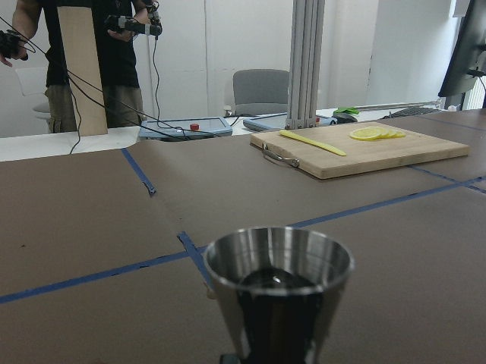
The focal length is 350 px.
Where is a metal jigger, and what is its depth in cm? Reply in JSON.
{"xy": [279, 278], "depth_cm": 20.1}
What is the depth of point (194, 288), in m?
0.28
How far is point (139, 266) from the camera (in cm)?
31.3
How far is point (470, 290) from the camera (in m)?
0.28
